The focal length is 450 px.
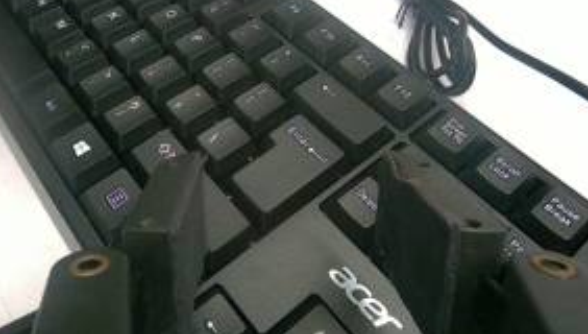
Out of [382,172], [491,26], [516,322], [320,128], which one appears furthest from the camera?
[491,26]

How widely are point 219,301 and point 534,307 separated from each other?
0.257 ft

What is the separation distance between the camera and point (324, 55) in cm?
17.0

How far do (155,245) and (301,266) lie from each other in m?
0.066

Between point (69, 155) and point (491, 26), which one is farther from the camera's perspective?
point (491, 26)

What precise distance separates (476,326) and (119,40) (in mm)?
156

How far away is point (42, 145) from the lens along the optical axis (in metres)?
0.145

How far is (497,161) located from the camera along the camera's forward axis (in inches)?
5.81

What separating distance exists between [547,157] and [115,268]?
16.9 cm

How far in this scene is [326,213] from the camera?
0.138 m

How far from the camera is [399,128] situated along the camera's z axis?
15.7 cm

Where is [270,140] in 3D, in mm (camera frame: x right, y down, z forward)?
(-8, -9, 148)

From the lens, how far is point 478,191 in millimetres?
146

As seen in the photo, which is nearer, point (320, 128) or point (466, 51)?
point (320, 128)

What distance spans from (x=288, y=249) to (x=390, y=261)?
0.042 m

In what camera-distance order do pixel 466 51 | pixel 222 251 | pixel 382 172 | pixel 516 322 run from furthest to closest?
pixel 466 51 > pixel 222 251 > pixel 382 172 > pixel 516 322

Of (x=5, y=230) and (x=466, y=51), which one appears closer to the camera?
(x=5, y=230)

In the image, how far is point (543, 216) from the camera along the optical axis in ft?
0.452

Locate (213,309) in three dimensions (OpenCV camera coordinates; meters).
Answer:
(-0.021, 0.037, 0.118)

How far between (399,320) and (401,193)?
0.162ft

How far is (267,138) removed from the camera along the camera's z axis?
0.148 meters

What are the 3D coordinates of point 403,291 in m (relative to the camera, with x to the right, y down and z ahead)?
(0.021, 0.024, 0.090)

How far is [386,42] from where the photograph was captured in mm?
211
